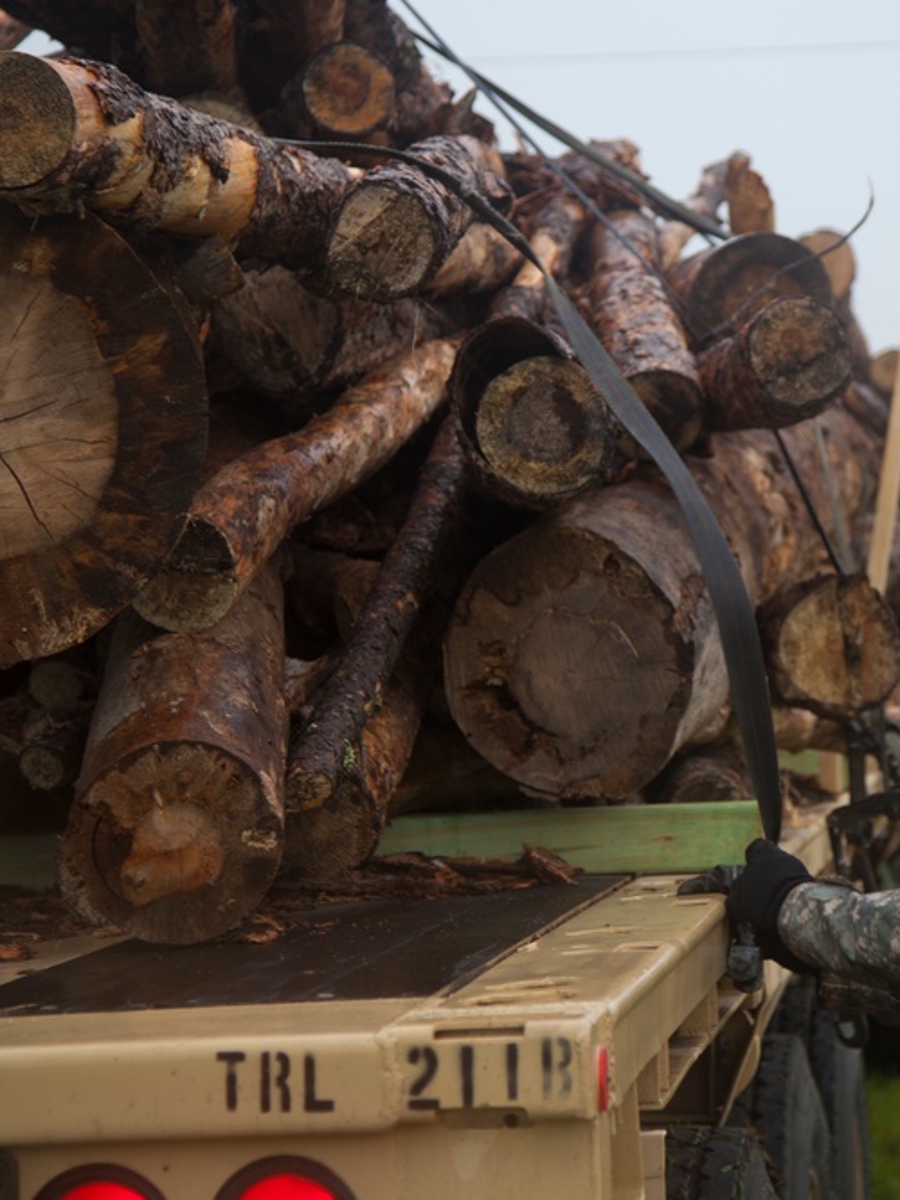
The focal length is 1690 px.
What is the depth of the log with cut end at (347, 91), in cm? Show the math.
Edges: (287, 91), (396, 91)
Physical span ≈ 26.0 cm
Apparent span = 396 - 287 = 109 px
Distance from the camera = focal length × physical span / apparent span = 1690 × 26.0 / 109 = 403.1 cm
